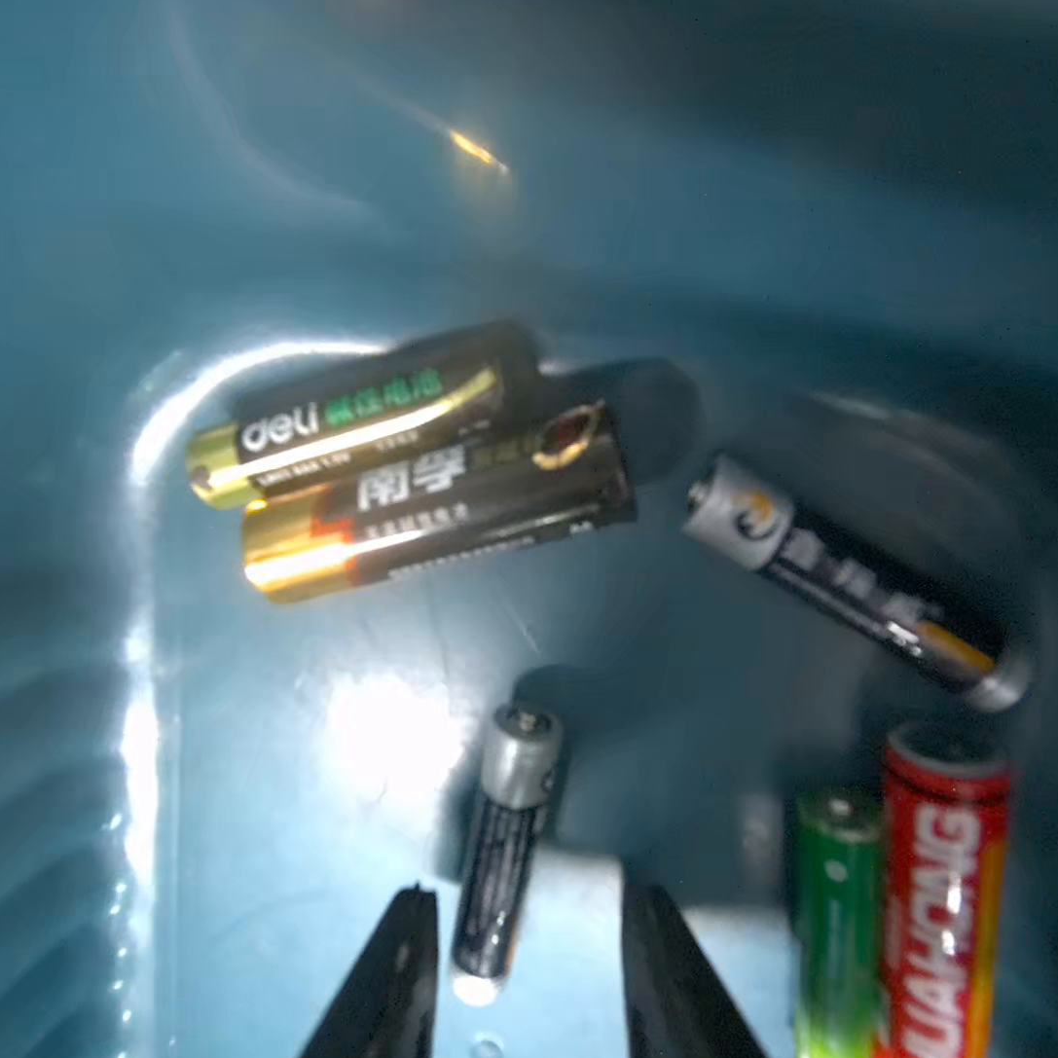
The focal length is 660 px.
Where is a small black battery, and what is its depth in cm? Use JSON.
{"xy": [507, 841], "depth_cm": 9.5}
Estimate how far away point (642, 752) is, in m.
0.093
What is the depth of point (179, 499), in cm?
9.5
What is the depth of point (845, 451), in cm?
8.0
